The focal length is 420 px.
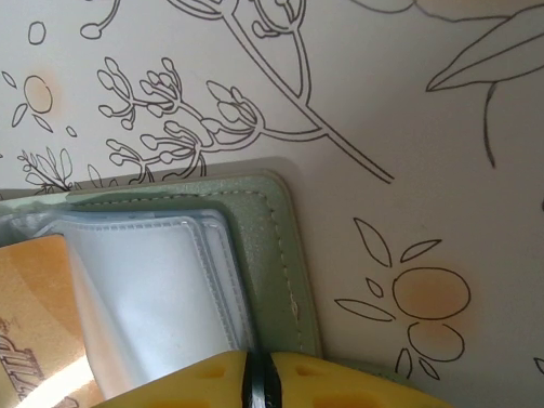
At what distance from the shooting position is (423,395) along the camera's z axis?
6.8 cm

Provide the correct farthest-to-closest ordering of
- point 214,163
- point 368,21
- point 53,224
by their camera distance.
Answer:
point 53,224 → point 214,163 → point 368,21

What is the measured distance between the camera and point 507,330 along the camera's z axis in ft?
0.234

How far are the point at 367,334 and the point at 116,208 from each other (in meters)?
0.060

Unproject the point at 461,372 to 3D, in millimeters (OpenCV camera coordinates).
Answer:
(35, 31, 78)

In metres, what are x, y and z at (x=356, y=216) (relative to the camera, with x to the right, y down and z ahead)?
(0.015, 0.002, 0.075)

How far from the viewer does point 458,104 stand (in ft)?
0.202

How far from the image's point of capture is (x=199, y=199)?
8.5 centimetres

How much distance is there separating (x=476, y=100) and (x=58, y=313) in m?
0.109

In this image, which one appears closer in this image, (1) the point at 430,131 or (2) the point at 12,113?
(1) the point at 430,131

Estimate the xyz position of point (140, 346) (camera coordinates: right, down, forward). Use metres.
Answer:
(-0.033, 0.036, 0.105)

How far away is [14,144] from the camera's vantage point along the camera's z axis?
10.6cm

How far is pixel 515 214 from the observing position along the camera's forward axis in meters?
0.064

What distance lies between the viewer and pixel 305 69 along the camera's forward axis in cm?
6.9

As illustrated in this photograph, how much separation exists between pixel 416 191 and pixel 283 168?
0.91 inches

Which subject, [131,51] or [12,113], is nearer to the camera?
[131,51]

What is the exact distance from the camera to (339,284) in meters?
0.081

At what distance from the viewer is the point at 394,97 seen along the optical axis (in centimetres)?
6.5

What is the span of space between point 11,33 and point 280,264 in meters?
0.079

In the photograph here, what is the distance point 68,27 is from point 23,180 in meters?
0.046

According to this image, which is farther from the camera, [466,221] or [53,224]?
[53,224]

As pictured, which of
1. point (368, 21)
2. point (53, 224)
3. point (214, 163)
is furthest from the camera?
point (53, 224)
